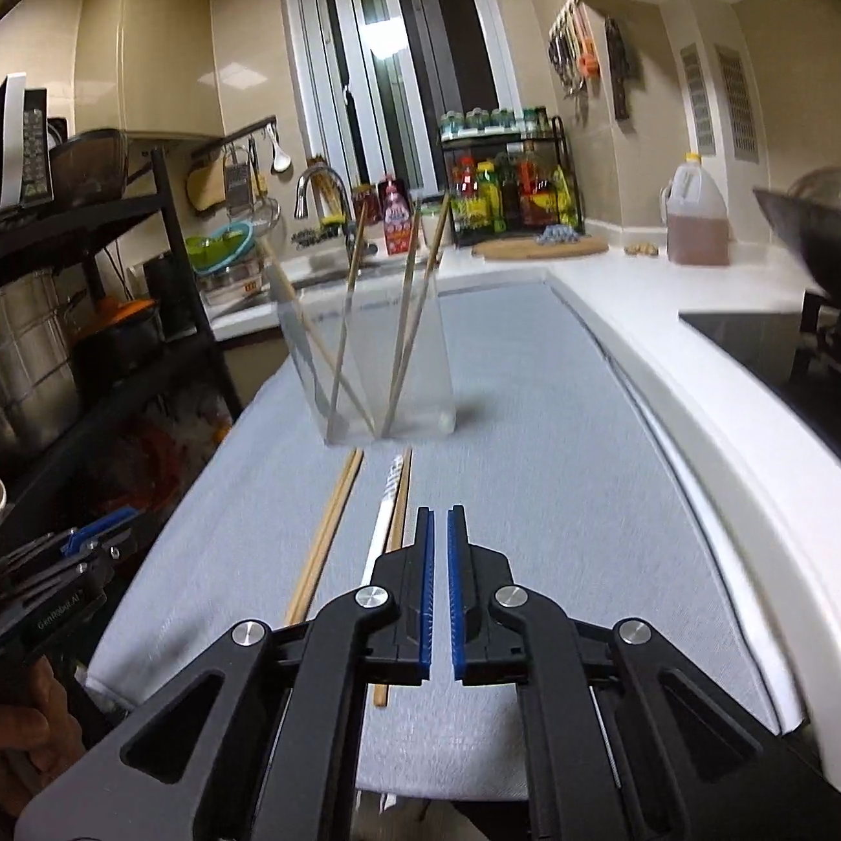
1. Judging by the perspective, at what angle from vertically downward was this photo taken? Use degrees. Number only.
59
